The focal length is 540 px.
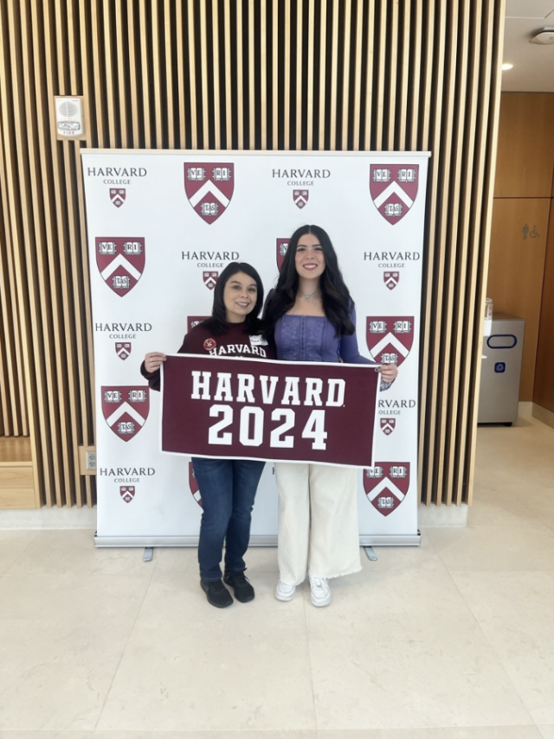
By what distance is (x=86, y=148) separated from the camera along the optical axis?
2.92m

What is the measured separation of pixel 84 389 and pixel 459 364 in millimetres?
2258

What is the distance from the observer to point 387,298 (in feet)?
9.95

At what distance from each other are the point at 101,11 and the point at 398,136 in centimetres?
178

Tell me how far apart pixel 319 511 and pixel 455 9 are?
2.75m

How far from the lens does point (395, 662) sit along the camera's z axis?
227cm

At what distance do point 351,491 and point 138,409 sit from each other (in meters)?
1.29

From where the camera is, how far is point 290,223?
2.95 metres

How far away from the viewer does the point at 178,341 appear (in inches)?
120

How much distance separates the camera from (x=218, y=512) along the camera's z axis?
2566 mm

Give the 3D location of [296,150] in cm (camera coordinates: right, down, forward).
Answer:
(10, -117, 290)

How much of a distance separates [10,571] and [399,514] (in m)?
2.20

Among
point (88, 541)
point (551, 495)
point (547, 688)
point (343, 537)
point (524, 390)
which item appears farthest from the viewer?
point (524, 390)

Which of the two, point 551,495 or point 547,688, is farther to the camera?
point 551,495

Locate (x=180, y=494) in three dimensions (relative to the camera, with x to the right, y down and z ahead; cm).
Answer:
(-56, 73, 316)

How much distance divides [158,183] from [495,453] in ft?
12.0

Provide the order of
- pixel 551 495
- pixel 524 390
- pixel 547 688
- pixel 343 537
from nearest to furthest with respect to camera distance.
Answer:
pixel 547 688
pixel 343 537
pixel 551 495
pixel 524 390

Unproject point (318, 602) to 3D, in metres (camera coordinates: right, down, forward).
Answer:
(0.20, 1.14, 2.64)

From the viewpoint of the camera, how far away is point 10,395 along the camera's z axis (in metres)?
3.88

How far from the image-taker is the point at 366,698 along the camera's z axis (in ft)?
6.82

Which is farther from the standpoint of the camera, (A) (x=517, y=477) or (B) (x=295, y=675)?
(A) (x=517, y=477)

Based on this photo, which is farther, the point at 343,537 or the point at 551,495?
the point at 551,495

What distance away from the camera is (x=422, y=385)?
3.27 m
